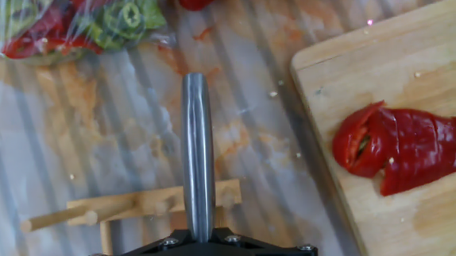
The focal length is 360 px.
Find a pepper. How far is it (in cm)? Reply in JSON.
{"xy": [400, 141], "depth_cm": 29.9}
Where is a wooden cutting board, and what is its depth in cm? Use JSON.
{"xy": [388, 62], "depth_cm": 32.1}
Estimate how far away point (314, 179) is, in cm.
33.0
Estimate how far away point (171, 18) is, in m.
0.358
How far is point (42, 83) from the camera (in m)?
0.360
